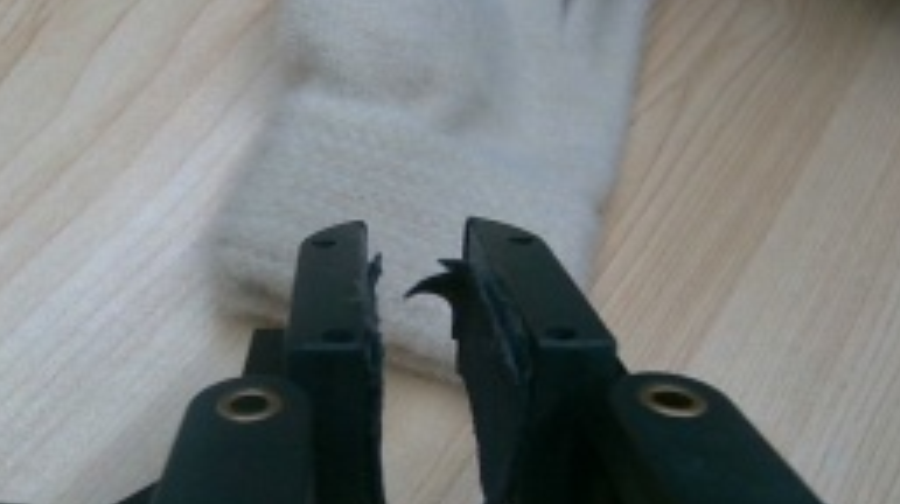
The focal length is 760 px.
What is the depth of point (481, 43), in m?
0.175
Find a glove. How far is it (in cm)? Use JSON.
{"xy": [464, 40], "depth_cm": 17.3}
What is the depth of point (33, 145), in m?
0.173
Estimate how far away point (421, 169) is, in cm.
16.7
